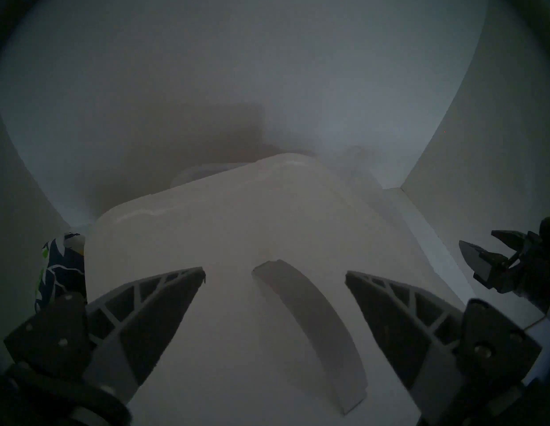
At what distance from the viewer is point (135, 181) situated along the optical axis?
0.426 metres

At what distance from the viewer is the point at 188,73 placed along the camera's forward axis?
30.3 centimetres

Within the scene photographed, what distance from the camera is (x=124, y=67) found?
0.871ft

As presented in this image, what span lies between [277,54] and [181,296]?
1.197 feet

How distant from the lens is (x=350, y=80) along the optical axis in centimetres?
37.2

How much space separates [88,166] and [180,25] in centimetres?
31.0

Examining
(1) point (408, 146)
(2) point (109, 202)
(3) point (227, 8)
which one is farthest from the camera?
(1) point (408, 146)

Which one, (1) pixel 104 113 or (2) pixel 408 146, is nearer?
(1) pixel 104 113

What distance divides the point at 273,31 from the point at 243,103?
0.403 ft

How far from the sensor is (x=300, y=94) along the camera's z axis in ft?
1.232

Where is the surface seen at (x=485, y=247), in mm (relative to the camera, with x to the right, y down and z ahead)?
(504, 83, 431)

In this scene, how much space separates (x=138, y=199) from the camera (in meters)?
0.228

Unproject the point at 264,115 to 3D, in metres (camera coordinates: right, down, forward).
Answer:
(-0.020, -0.182, 0.390)

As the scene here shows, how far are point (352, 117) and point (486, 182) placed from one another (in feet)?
1.141

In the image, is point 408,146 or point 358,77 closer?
point 358,77

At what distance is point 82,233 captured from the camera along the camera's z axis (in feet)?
1.515

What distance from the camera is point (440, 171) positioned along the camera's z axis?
0.532 metres

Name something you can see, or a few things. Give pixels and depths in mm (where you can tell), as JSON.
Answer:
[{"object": "clothing", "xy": [62, 269]}, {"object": "lid", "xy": [237, 225], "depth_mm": 233}, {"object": "handle", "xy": [311, 327]}]
